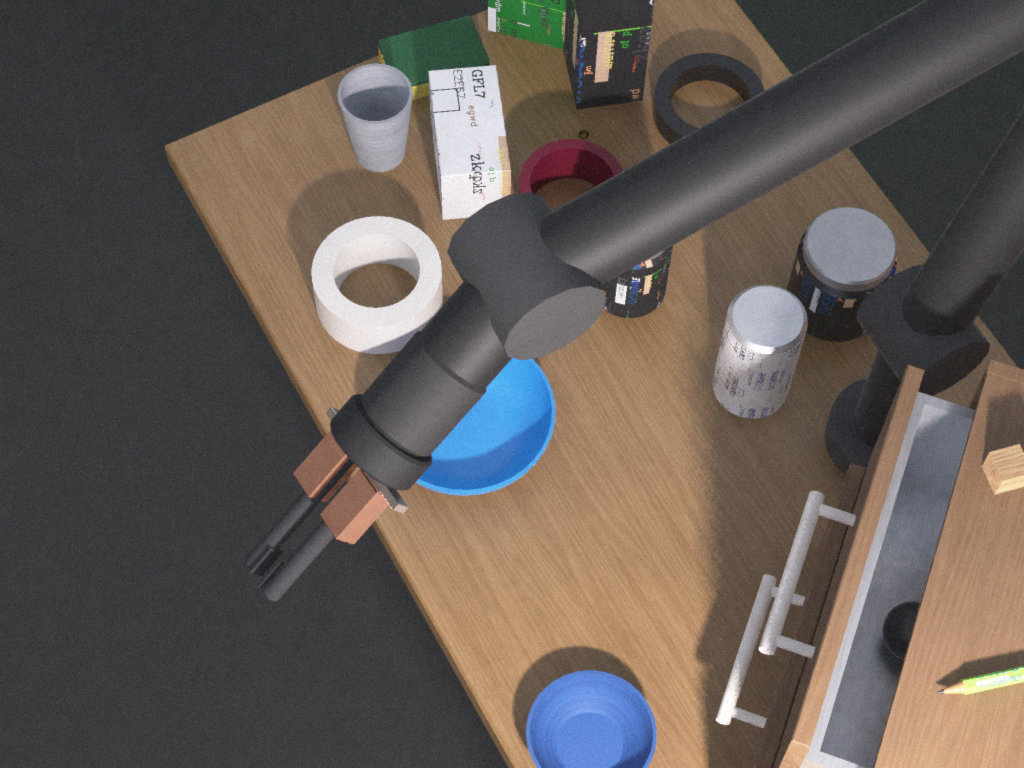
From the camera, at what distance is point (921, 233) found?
2.814 meters

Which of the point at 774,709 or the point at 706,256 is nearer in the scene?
the point at 774,709

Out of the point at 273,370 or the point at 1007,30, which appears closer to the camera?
the point at 1007,30

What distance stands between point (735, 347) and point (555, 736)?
0.347 meters

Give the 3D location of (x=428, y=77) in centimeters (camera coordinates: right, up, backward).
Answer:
(-7.9, 28.8, -176.7)

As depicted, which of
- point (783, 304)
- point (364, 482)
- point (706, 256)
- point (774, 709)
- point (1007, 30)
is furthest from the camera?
point (706, 256)

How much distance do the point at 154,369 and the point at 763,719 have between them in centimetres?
148.7

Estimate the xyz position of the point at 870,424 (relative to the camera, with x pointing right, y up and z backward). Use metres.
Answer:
(0.296, -0.033, -1.552)

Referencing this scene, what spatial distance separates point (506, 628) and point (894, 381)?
0.370 meters

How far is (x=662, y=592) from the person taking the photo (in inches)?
61.01

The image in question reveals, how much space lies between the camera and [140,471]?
8.567ft

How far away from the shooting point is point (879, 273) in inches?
62.37

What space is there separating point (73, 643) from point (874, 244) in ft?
4.402

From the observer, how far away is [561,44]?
1811mm

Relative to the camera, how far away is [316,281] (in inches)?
64.31

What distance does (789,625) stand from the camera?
5.043 feet

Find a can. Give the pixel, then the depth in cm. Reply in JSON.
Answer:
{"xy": [759, 351], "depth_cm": 152.3}

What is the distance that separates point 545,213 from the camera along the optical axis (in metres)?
1.163
